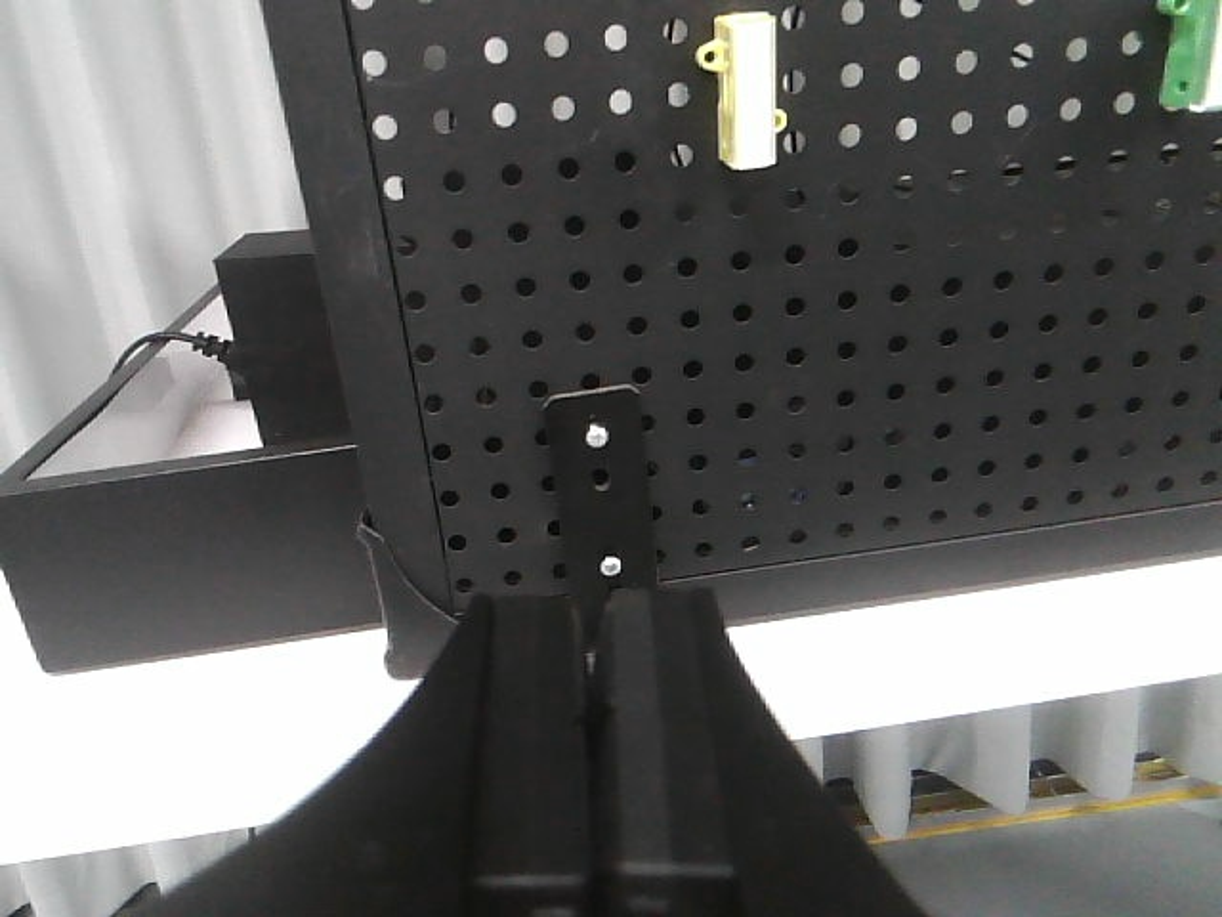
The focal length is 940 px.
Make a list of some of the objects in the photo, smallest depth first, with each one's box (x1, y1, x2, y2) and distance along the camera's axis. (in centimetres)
1. yellow plastic clip: [695, 11, 787, 170]; 24.1 cm
2. green plastic clip: [1157, 0, 1222, 111]; 25.3 cm
3. black perforated panel: [349, 0, 1222, 606]; 28.5 cm
4. black box: [0, 346, 380, 672]; 32.2 cm
5. black box: [214, 231, 349, 445]; 37.9 cm

